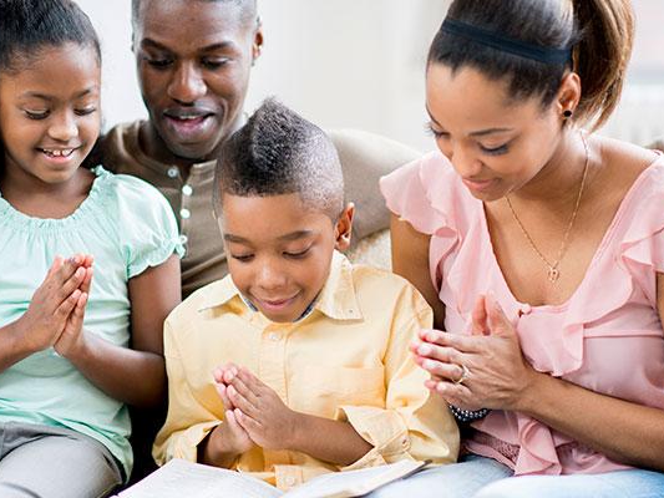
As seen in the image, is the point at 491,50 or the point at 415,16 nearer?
the point at 491,50

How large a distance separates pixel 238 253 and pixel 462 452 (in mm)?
493

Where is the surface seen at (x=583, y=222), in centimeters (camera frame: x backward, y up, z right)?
(-195, 4, 38)

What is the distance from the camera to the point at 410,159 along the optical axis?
2544 millimetres

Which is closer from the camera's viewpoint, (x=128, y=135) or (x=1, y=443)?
(x=1, y=443)

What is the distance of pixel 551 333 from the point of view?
1.93 meters

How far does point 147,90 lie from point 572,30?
965 mm

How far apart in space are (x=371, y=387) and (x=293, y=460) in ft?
0.55

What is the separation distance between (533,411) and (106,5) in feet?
8.27

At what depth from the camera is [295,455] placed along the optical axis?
2.02 m

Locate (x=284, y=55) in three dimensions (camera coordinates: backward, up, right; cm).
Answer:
(-482, 73, -18)

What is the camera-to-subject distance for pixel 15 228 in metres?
2.23

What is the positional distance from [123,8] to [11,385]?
2.12 meters

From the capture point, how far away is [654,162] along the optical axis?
1927 millimetres

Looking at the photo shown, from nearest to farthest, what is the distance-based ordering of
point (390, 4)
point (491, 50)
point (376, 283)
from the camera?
1. point (491, 50)
2. point (376, 283)
3. point (390, 4)

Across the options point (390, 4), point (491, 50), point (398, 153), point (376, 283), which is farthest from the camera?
point (390, 4)

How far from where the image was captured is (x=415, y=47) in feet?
17.0

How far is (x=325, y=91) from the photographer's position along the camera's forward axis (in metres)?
5.00

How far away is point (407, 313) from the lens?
2.08 m

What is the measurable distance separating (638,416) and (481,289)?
1.10 feet

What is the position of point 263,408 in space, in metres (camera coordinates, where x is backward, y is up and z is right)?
(-1.91, -0.24, -0.10)

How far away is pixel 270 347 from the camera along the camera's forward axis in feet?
6.83
